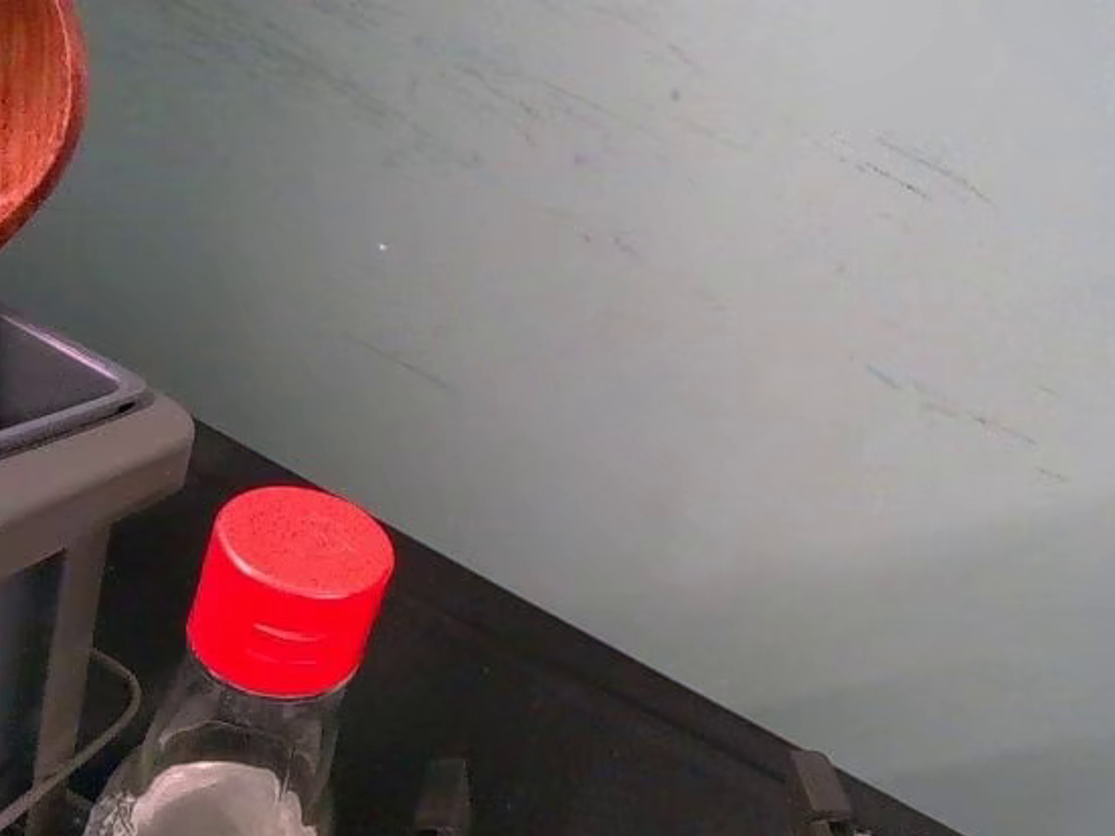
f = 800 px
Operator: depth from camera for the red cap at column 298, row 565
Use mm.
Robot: 121 mm
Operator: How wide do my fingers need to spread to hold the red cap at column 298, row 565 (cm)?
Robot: 2.8 cm
